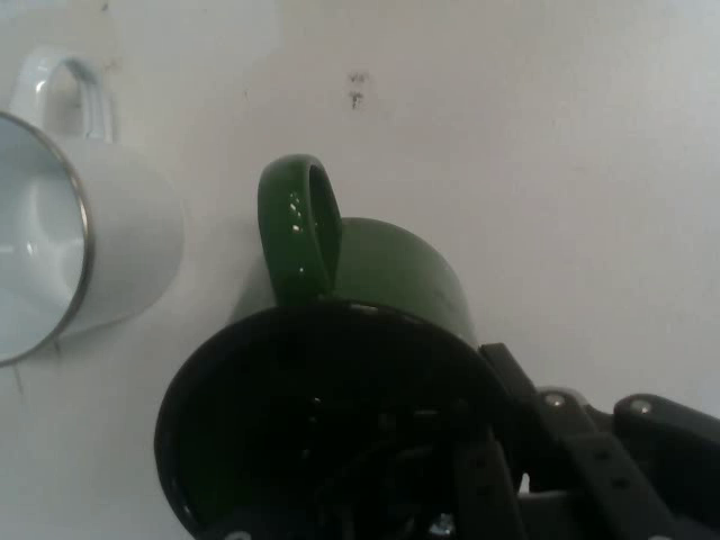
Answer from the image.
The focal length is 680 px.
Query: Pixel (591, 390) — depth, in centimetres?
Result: 27 centimetres
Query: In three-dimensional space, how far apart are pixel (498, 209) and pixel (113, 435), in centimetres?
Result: 20 centimetres
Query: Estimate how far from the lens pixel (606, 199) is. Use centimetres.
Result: 26 centimetres
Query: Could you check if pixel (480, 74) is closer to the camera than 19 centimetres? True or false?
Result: false
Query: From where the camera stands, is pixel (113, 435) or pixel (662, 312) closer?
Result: pixel (662, 312)
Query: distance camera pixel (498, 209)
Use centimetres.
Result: 27 centimetres
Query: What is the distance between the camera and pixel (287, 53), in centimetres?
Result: 28 centimetres
